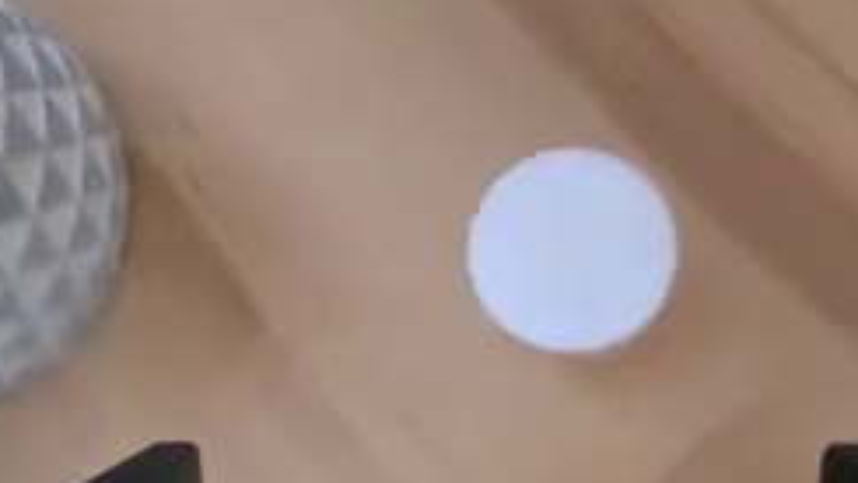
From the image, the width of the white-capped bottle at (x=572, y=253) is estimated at 4.5 centimeters.
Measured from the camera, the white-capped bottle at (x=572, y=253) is 24.5 centimeters away.
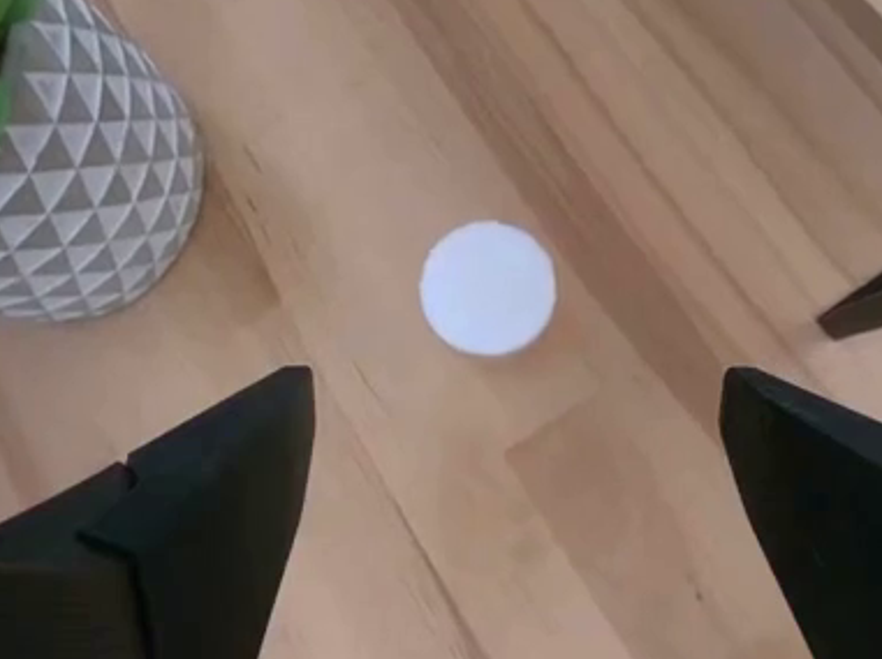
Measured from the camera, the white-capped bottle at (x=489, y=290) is 24.8 centimeters away.
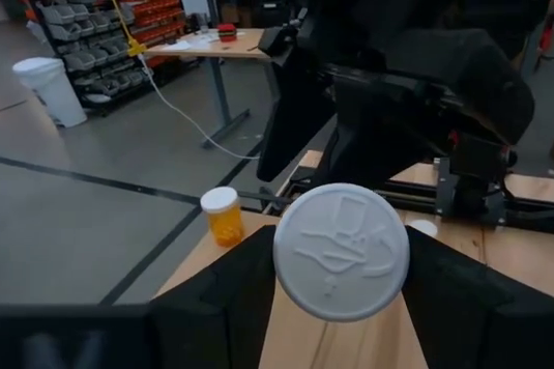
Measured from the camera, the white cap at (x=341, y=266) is 8.8 centimeters away.
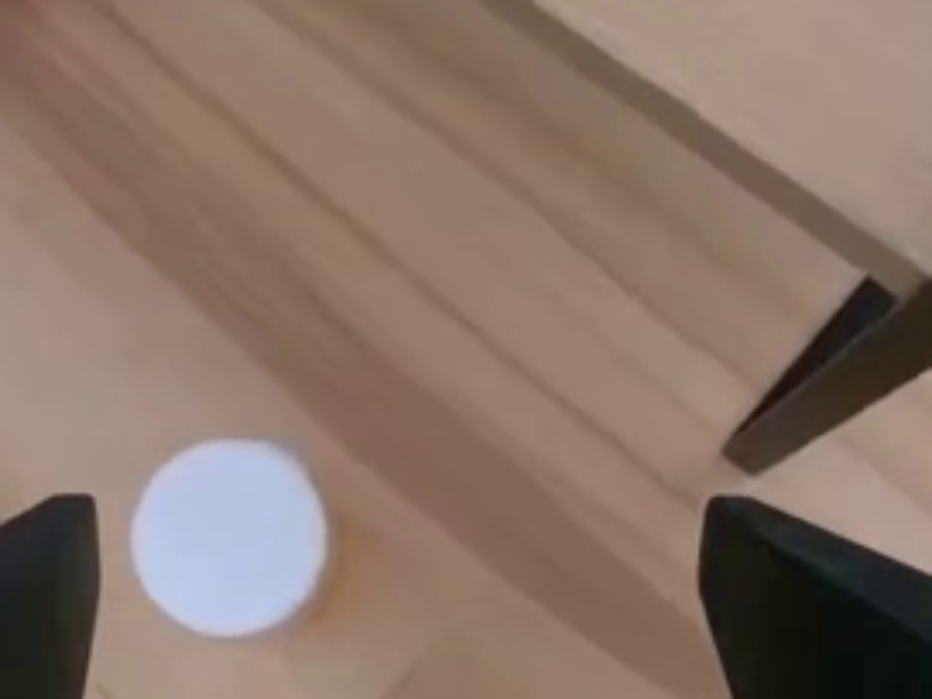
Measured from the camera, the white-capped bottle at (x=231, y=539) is 25.2 centimeters away.
